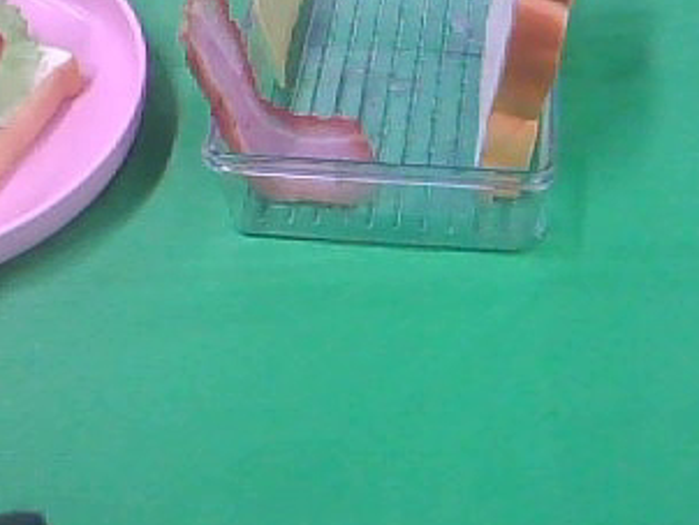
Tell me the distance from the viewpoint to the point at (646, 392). ~41.2 cm.
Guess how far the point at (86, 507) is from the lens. ~39.2 cm.
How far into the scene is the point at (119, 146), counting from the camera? ~47.1 cm.
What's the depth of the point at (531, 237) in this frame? ~45.2 cm.
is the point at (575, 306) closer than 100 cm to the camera Yep.
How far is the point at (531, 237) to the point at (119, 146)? ~16.9 cm.
